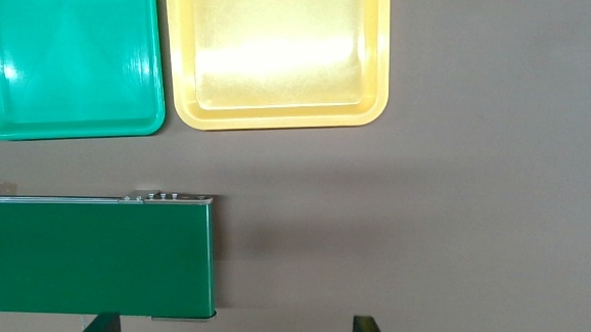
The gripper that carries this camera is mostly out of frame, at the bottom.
Operator: Find: distance between gripper tips and the yellow tray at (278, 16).
A. 28 centimeters B. 42 centimeters C. 19 centimeters D. 13 centimeters
Robot: B.
